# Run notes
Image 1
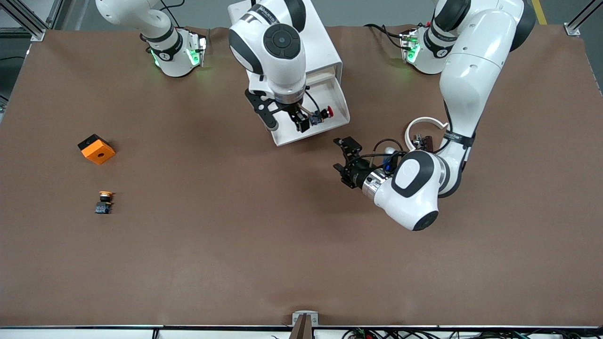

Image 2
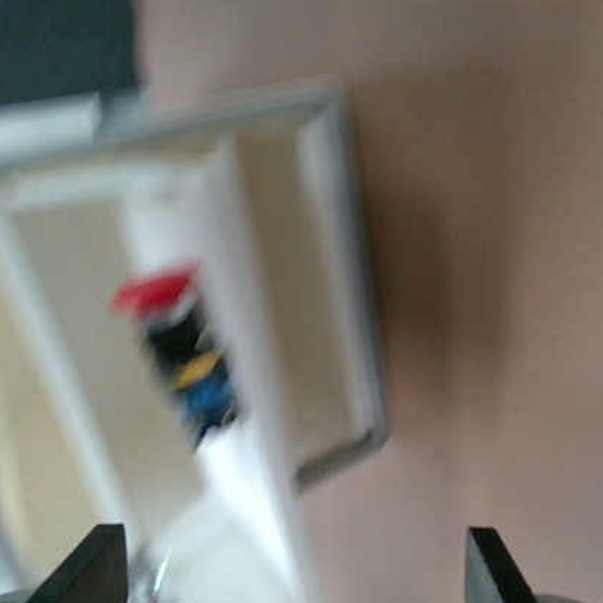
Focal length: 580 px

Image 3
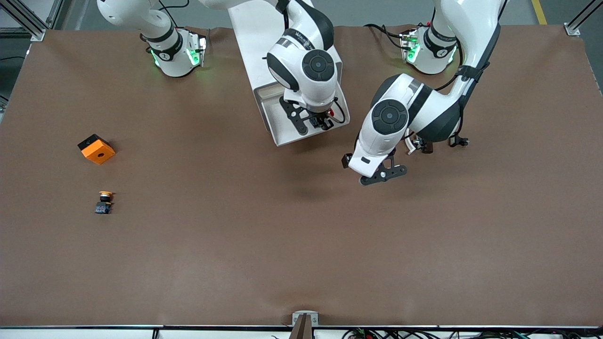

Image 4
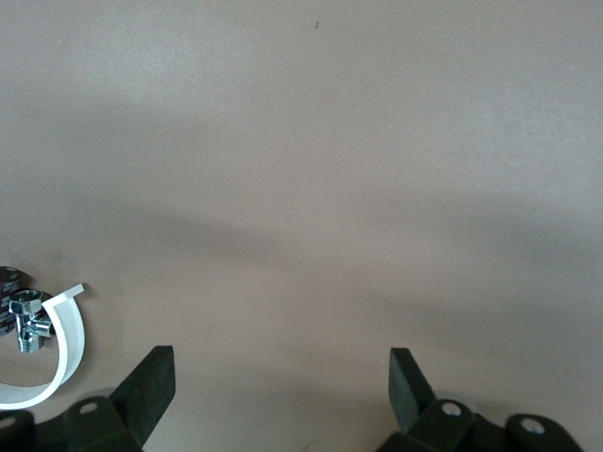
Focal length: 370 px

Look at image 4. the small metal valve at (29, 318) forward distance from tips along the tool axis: 166 millimetres
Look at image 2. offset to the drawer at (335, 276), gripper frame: 12 millimetres to the right, then 87 millimetres up, then 264 millimetres forward
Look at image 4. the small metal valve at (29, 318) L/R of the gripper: Left
